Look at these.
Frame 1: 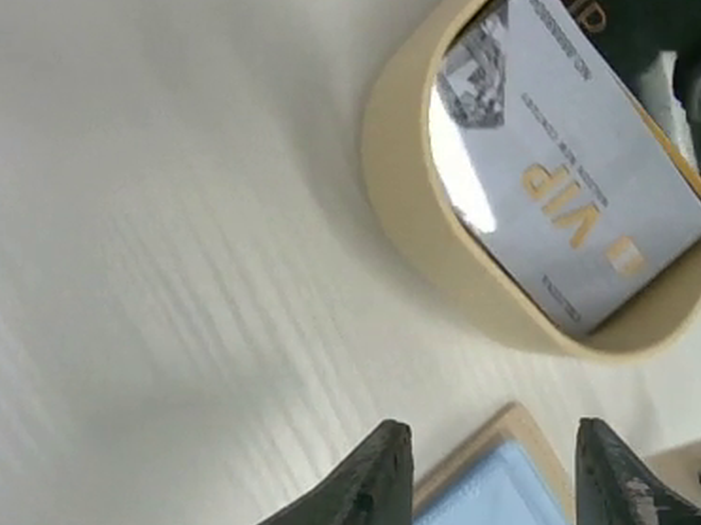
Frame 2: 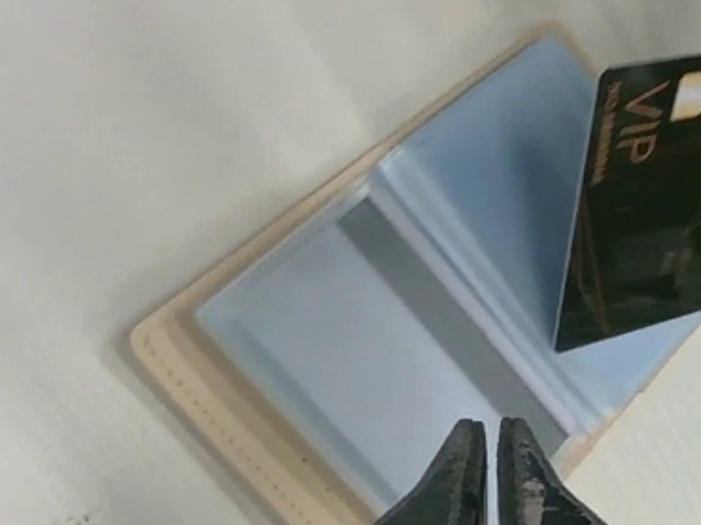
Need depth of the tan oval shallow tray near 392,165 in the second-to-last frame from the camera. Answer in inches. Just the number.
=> 7.9
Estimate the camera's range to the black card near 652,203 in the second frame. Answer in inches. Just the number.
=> 7.8
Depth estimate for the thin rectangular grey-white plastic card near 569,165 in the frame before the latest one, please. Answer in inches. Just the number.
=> 8.7
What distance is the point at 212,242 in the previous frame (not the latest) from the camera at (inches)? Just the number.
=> 8.1
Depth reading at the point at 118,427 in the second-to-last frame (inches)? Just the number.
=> 7.7
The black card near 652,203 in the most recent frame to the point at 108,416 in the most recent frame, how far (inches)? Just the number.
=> 5.4
